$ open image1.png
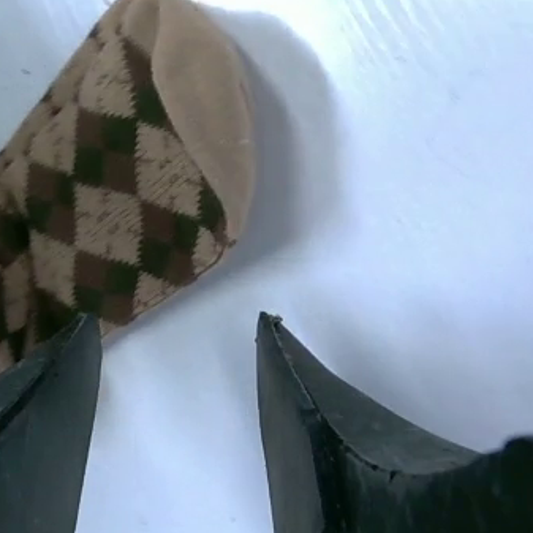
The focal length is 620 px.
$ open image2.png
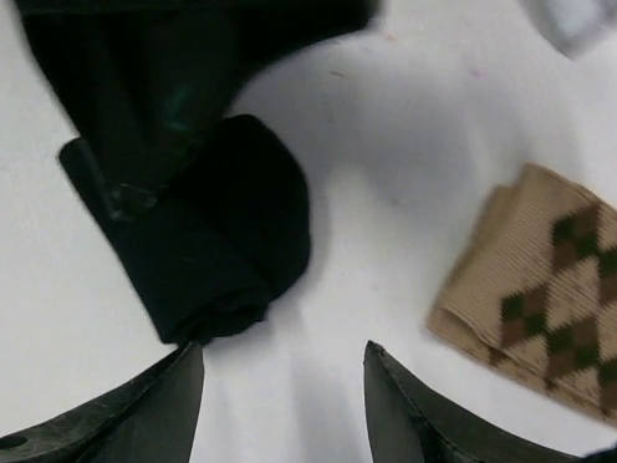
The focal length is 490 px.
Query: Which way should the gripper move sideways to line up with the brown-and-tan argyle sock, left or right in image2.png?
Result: right
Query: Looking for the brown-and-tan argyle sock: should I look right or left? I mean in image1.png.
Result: left
